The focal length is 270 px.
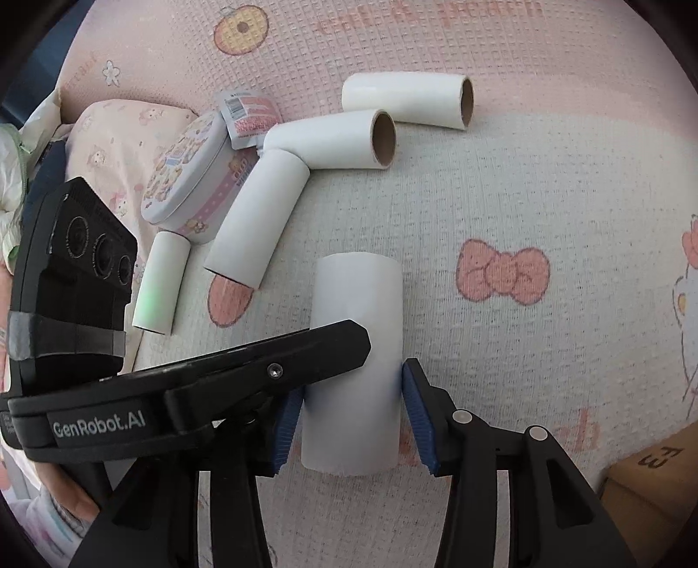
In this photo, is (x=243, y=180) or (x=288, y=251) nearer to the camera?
(x=288, y=251)

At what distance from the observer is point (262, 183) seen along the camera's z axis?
0.17 metres

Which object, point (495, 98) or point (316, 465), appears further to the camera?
point (495, 98)

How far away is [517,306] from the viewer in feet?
0.38

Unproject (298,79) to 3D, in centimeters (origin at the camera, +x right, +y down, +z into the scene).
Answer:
(-5.4, -22.3, 20.9)

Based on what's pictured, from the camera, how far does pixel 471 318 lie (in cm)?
12.5

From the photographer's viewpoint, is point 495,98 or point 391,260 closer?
point 391,260

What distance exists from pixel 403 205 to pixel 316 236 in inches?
2.43

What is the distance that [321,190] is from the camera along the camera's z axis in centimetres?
19.0

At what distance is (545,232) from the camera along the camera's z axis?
11.8cm

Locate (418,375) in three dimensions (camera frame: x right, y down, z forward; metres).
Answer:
(0.027, 0.032, 0.102)

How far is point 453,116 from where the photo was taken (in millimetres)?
142

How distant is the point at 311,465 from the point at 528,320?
12.2 cm

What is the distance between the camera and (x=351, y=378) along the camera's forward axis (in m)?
0.10

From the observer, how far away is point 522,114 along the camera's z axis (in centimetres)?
14.2

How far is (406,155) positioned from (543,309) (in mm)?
135

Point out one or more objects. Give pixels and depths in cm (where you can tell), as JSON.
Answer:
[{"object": "white cardboard tube", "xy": [361, 295], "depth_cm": 11.1}, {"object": "brown cardboard box", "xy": [655, 481]}, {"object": "small labelled packet", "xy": [249, 113], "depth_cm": 19.1}, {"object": "smaller tube", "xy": [159, 284], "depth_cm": 20.7}]

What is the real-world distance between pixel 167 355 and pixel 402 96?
30.4 centimetres
